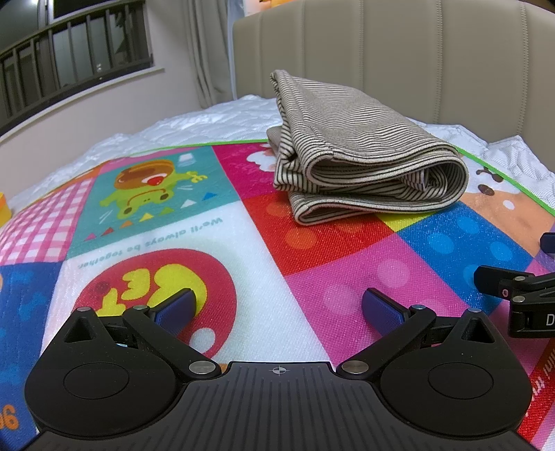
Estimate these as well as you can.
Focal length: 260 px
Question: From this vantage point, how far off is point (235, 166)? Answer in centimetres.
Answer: 30.5 cm, roughly.

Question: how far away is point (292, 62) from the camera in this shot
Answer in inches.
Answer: The camera is 24.5 in from point (292, 62).

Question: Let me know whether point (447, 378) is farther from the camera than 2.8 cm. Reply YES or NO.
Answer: YES

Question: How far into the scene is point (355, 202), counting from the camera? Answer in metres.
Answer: The camera is 0.185 m from point (355, 202).

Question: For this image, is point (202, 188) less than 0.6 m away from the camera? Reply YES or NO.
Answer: YES

